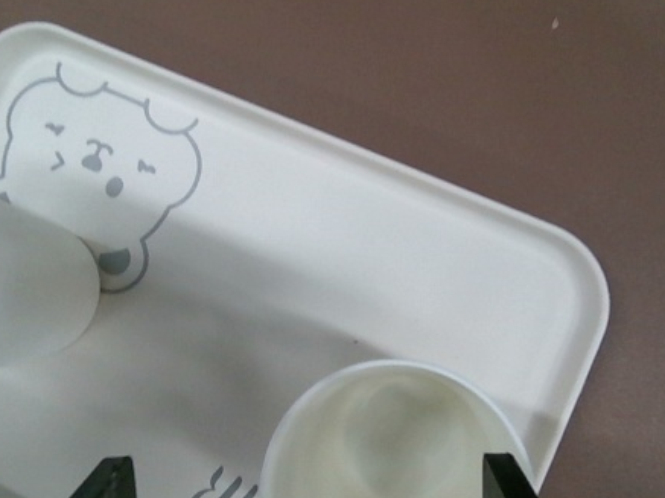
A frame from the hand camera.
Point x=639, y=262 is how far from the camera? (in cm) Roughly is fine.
24 cm
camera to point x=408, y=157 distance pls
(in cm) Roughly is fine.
26 cm
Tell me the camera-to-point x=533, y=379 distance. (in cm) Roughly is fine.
24 cm
